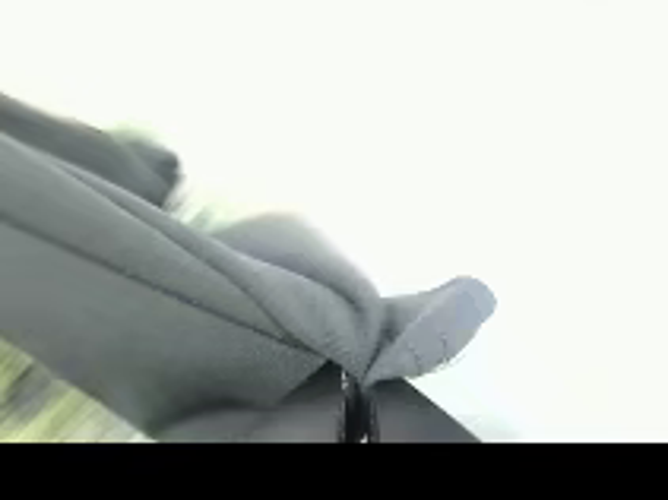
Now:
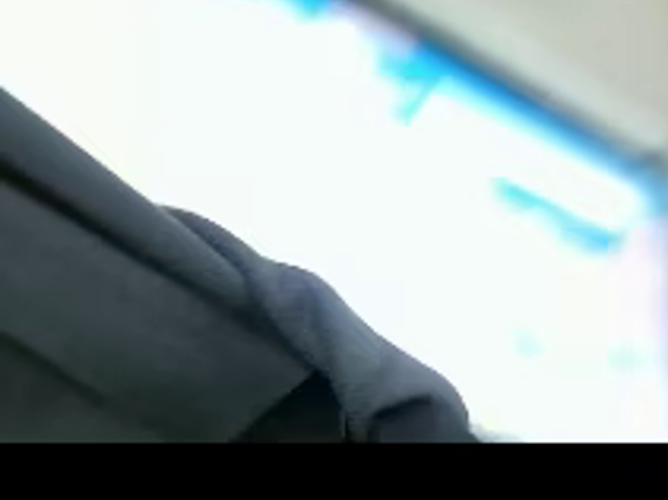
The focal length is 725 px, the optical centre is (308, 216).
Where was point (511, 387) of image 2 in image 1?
out of view
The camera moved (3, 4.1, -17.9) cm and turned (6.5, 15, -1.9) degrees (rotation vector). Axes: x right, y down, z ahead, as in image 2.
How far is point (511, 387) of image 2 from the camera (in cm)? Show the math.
Same point in image 1: out of view, so can't triangulate
Depth by eye ~ 69.3 cm
